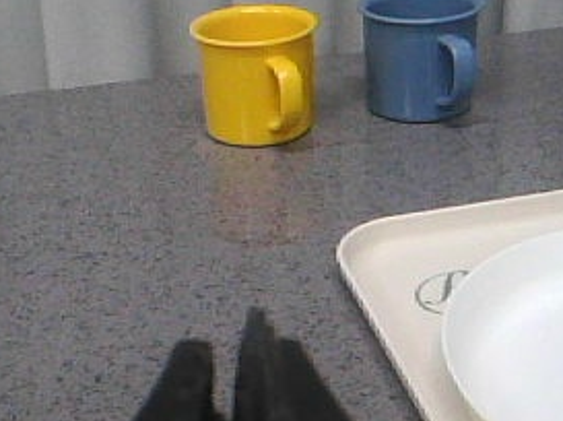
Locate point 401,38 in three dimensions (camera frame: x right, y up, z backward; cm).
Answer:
(7.2, 10.4, -61.3)

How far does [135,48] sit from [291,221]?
0.862 ft

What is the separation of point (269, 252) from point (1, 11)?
13.02 inches

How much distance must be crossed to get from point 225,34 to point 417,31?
0.122 metres

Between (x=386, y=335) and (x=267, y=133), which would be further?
(x=267, y=133)

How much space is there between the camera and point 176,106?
687 mm

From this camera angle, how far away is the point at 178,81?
0.730 metres

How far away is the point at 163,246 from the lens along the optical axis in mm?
506

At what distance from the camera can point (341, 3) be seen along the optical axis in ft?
2.493

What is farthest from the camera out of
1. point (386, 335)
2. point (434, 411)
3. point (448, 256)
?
point (448, 256)

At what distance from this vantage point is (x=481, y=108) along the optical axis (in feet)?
2.150

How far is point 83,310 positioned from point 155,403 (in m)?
0.361

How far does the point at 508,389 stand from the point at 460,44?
27.1cm

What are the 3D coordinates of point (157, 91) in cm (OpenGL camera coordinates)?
(-8.8, 8.5, -71.5)

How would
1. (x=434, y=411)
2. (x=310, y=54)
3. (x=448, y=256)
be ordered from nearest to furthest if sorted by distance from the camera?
1. (x=434, y=411)
2. (x=448, y=256)
3. (x=310, y=54)

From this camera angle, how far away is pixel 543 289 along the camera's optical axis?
0.441 meters

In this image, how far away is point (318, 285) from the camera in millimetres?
467

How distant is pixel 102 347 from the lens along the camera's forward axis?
42.9 cm

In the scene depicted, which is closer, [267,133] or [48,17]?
[267,133]

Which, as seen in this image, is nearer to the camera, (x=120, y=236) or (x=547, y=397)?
(x=547, y=397)

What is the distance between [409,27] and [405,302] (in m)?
0.218

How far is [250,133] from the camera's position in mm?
611

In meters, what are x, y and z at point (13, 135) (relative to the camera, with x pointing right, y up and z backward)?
(-0.175, 0.049, -0.652)
